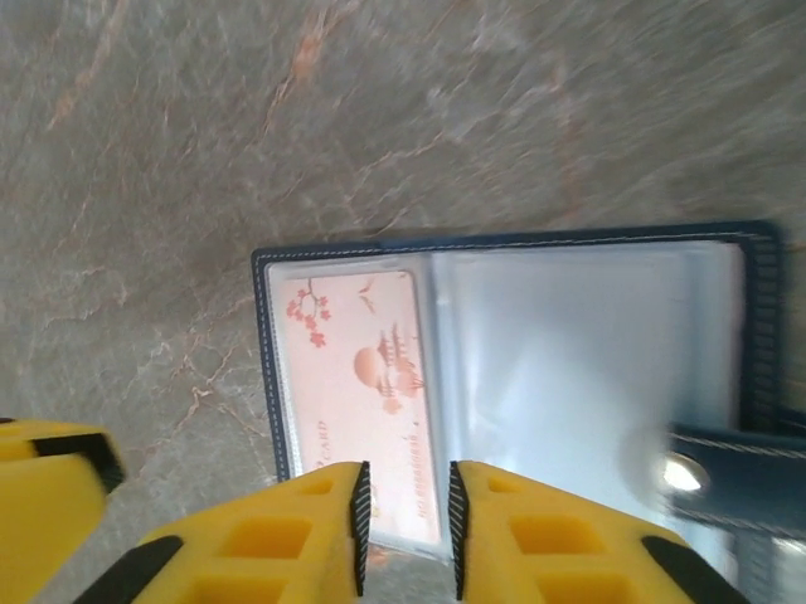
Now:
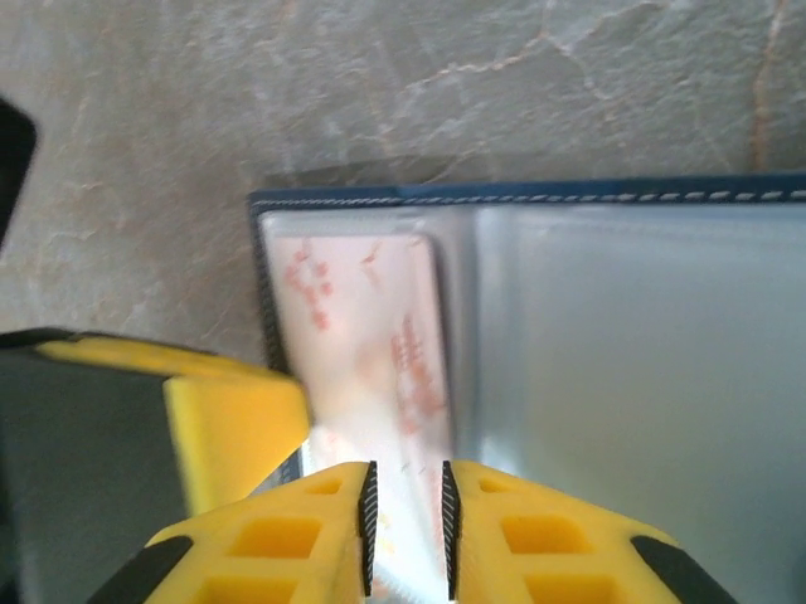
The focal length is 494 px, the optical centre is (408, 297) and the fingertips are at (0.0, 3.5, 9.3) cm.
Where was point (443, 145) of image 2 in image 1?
[389, 205]
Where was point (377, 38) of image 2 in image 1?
[336, 139]
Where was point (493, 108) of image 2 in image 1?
[418, 178]
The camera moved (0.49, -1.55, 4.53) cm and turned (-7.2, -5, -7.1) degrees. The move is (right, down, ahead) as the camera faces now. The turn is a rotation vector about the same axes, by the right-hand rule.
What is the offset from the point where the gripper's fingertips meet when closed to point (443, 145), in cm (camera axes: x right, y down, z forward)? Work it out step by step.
Same point in image 1: (389, 205)
Lens distortion: small
With the camera's turn undone = (389, 205) rotated by (7.2, 5, 7.1) degrees = (448, 140)
Disparity in x = 448 - 443 = 5 px, too small to triangulate
Depth ≈ 10.3 cm
Right of the camera = (x - centre x) · depth / focal length = (443 - 408) · 10.3 / 494 = 0.7 cm
Down from the camera = (y - centre y) · depth / focal length = (145 - 297) · 10.3 / 494 = -3.2 cm
Offset = (right, down, depth) - fingertips = (0.7, -3.2, 10.3) - (0.0, 3.5, 9.3) = (0.7, -6.7, 1.0) cm
Would the fingertips close on that exact spot? no
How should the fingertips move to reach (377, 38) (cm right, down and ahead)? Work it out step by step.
Same point in image 1: (336, 139)
Lens distortion: small, but there's too little parallax to triangulate reliably
Depth ≈ 10.9 cm
Right of the camera = (x - centre x) · depth / focal length = (377 - 408) · 10.9 / 494 = -0.7 cm
Down from the camera = (y - centre y) · depth / focal length = (38 - 297) · 10.9 / 494 = -5.7 cm
Offset = (right, down, depth) - fingertips = (-0.7, -5.7, 10.9) - (0.0, 3.5, 9.3) = (-0.7, -9.2, 1.6) cm
Would the fingertips close on that exact spot? no
